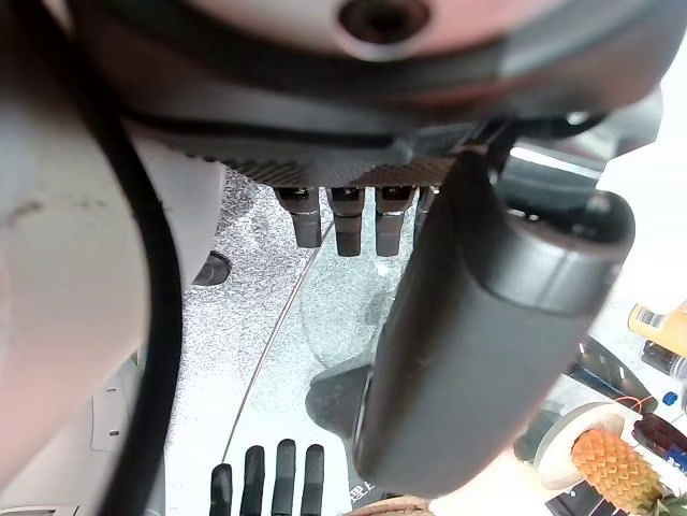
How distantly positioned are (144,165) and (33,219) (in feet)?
0.075

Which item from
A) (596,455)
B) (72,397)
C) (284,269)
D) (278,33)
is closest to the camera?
(278,33)

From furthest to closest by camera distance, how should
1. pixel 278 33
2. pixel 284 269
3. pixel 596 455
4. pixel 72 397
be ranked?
pixel 284 269, pixel 596 455, pixel 72 397, pixel 278 33

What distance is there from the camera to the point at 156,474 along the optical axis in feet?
0.230

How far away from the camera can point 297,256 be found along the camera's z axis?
2.311 ft

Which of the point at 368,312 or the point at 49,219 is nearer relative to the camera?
the point at 49,219

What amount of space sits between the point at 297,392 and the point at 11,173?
32.91 inches

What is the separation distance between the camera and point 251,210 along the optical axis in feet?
2.104

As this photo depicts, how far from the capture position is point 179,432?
2.520ft

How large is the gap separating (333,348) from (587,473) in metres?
0.527

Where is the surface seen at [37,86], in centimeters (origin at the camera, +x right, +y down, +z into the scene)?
(-4.9, -2.8, 4.9)

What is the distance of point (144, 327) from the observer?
0.073 m

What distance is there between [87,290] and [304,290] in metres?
0.670

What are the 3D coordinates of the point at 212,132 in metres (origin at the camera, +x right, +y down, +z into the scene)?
(-0.027, -0.026, 0.060)

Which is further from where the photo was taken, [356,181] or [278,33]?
[356,181]

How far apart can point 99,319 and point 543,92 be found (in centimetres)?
8.8

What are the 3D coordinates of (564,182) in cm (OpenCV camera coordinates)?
(3.2, -1.4, 5.2)

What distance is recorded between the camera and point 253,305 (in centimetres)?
71.5

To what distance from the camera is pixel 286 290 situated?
724 millimetres

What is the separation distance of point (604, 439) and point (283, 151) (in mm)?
675

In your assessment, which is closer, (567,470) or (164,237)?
(164,237)

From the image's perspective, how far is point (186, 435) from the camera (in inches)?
30.54

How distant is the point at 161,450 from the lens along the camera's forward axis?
0.235 ft
